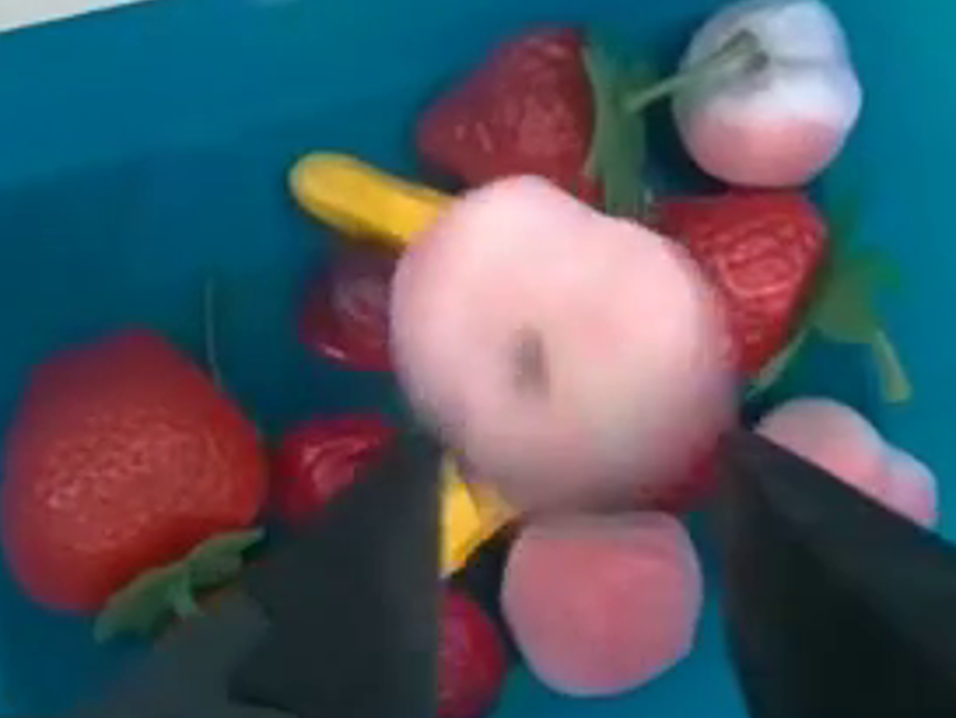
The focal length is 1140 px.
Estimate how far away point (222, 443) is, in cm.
16.6
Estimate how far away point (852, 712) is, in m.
0.074
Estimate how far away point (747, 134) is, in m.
0.178
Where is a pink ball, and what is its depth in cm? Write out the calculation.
Location: (600, 593)
Edge pixels: (502, 609), (702, 600)
Apparent span = √((702 - 502)² + (609 - 600)²) = 200 px
Physical span ≈ 3.2 cm
Distance from the camera = focal length · physical span / apparent span = 1140 · 3.2 / 200 = 18.2 cm
